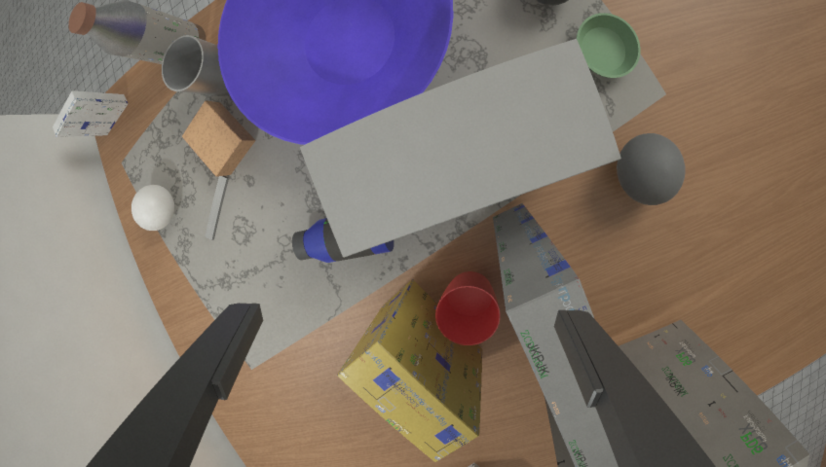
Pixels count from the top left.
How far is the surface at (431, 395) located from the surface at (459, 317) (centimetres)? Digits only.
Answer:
13
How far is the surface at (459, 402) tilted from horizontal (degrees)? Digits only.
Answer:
90
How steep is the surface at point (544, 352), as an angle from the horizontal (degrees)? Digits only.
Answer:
0
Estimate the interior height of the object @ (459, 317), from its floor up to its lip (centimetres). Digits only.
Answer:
6
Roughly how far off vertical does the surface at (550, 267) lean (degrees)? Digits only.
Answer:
0
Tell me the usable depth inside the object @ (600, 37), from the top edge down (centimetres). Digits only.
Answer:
2
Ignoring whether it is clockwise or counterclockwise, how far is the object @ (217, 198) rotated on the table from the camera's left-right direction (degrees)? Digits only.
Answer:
68
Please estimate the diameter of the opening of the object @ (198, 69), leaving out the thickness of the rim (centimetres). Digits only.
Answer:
6
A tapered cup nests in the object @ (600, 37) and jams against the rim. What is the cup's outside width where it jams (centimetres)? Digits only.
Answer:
6
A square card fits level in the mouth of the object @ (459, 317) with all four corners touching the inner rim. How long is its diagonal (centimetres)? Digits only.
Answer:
6
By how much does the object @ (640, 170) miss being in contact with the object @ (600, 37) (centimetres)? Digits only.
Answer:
6
